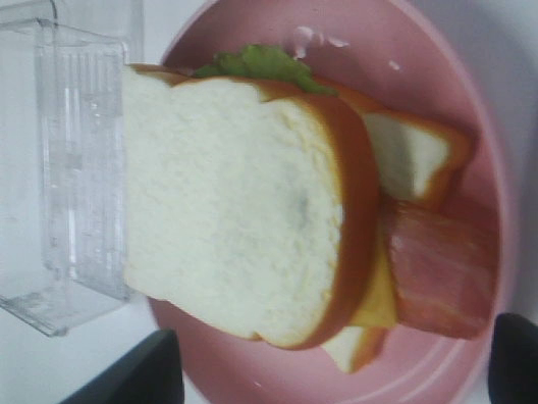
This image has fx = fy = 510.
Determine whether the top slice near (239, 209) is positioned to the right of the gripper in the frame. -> No
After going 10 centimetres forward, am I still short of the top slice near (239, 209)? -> No
